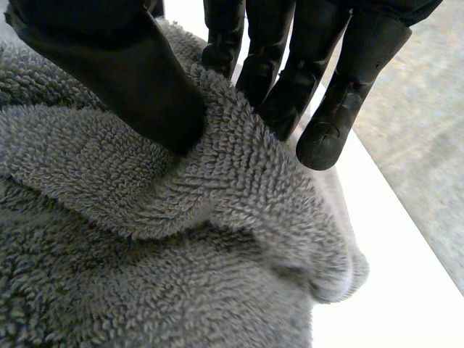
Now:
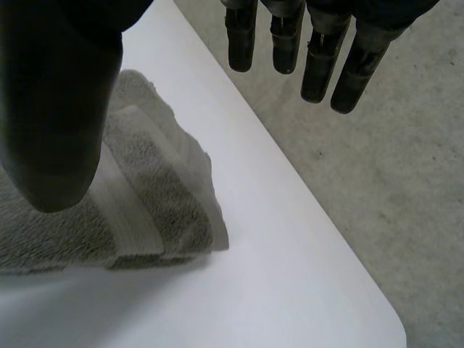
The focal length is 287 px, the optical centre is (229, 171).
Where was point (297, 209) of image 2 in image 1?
out of view
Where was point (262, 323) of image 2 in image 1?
out of view
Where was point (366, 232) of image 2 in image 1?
out of view
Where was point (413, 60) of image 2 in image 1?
out of view
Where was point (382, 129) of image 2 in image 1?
out of view
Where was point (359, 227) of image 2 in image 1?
out of view
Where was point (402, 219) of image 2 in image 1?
out of view
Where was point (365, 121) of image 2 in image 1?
out of view
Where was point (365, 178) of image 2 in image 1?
out of view
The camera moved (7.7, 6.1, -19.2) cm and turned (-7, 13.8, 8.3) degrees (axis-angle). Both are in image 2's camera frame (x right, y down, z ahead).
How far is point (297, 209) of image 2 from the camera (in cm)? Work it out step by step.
Same point in image 1: out of view, so can't triangulate
Depth by eye ≈ 61.6 cm
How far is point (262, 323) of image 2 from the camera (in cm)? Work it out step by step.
Same point in image 1: out of view, so can't triangulate
Depth by eye ≈ 34.2 cm
